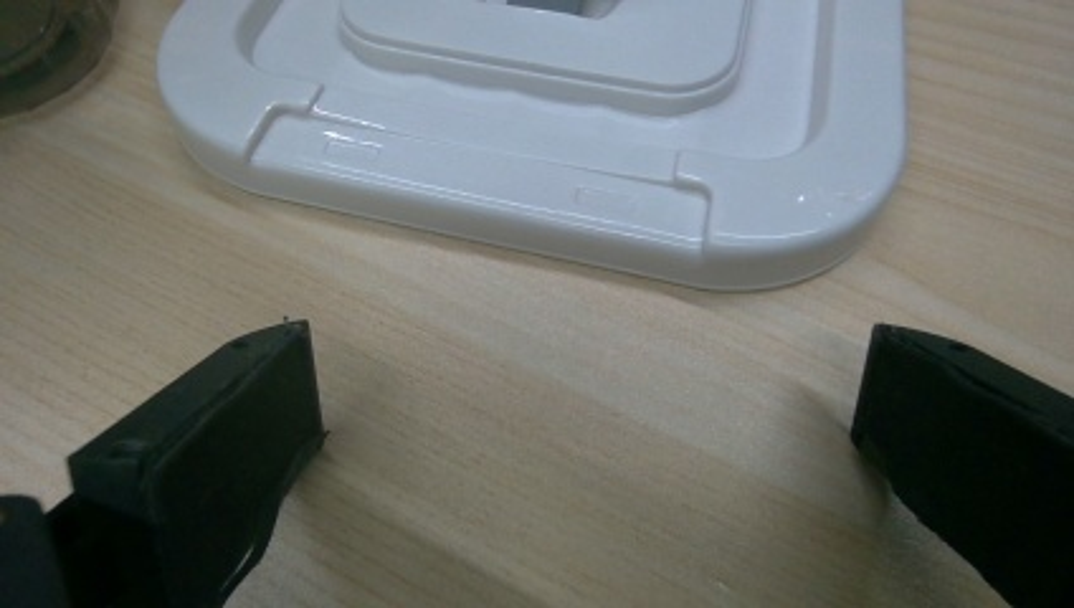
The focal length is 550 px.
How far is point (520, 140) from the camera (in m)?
0.12
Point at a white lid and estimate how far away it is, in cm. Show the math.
Position in the image: (545, 191)
Edges: (188, 145), (905, 145)
Span in the image = 905 - 188 = 717 px
Physical span ~ 15.0 cm
Depth = focal length * physical span / span in the image = 550 * 15.0 / 717 = 11.5 cm
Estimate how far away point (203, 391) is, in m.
0.06
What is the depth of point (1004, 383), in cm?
6.3
